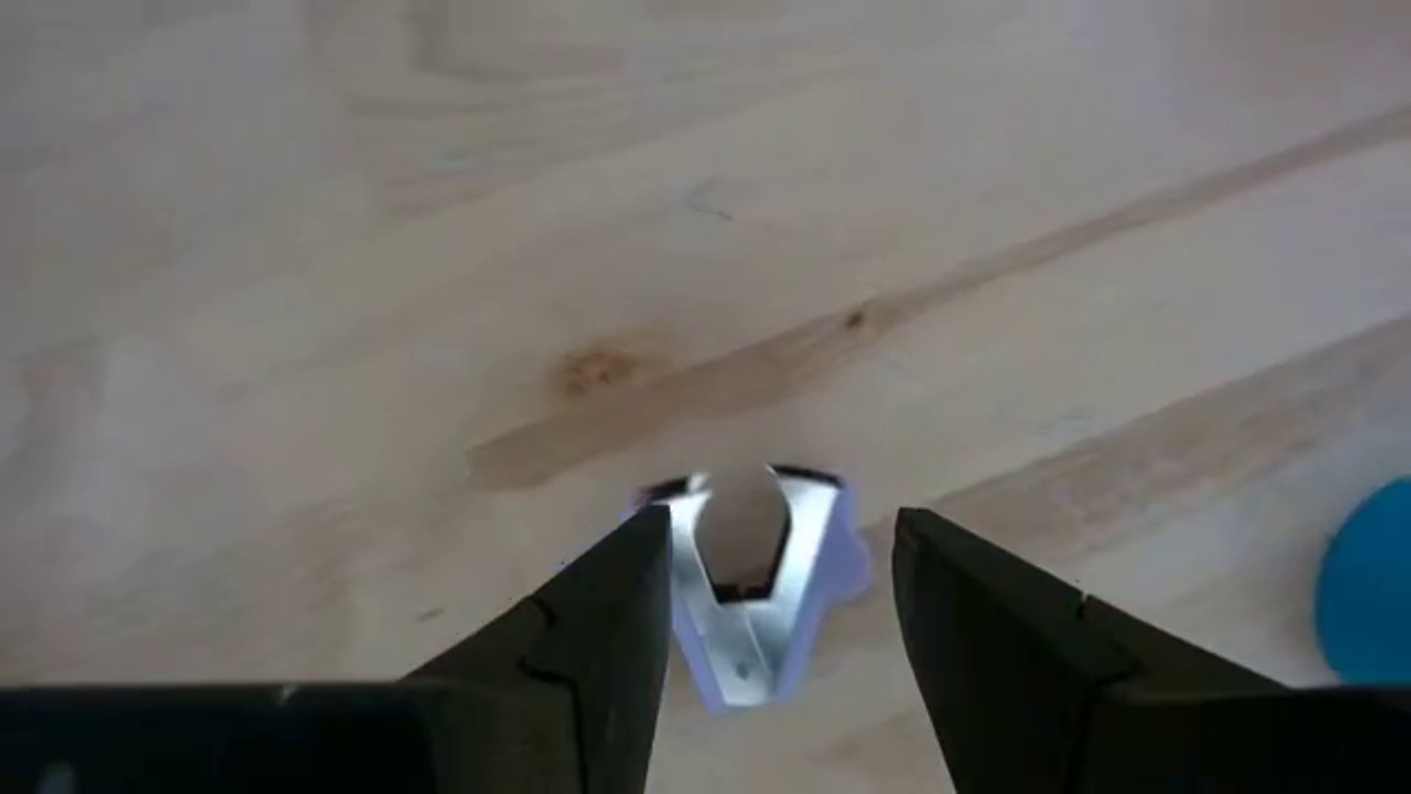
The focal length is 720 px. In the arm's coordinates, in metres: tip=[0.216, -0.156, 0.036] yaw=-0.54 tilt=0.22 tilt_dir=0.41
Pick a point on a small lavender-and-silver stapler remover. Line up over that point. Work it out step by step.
Small lavender-and-silver stapler remover: pixel (748, 578)
Spot straight below the gripper: (733, 459)
Offset right in the image ~ 0.003 m
Offset up in the image ~ -0.027 m
Image right, in the arm's axes = (cos(yaw), sin(yaw)) = (cos(-0.54), sin(-0.54)) = (0.858, -0.514)
Image up, in the arm's axes = (-sin(yaw), cos(yaw)) = (0.514, 0.858)
Move = offset right * image right + offset up * image up = 0.003 * (0.858, -0.514) + (-0.027) * (0.514, 0.858) = (-0.011, -0.025) m
Target = tip + move = (0.216, -0.156) + (-0.011, -0.025) = (0.205, -0.181) m
Distance to move = sqrt((-0.011)**2 + (-0.025)**2) = 0.027 m
Lined up before the move (within 0.02 m)? 0.027 >= 0.02, so no
